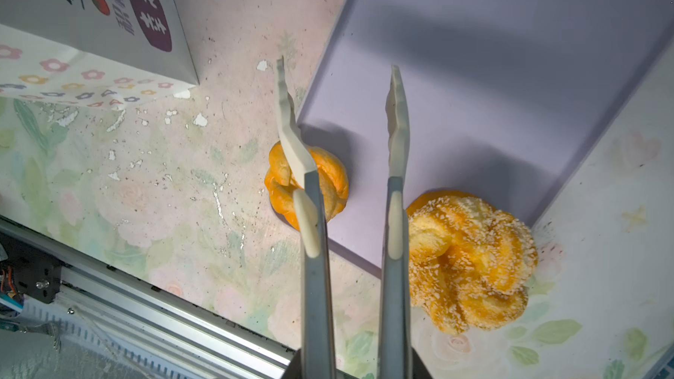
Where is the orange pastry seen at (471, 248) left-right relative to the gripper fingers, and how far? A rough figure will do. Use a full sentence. To be in line with the orange pastry seen at (471, 248), the fingertips should slide 10 centimeters to the right.
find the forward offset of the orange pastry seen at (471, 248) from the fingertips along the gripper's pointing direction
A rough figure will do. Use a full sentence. The forward distance from the fingertips along the approach axis to the orange pastry seen at (471, 248) is 11 centimeters.
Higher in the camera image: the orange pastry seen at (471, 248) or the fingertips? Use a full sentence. In the camera image, the orange pastry seen at (471, 248) appears higher than the fingertips.
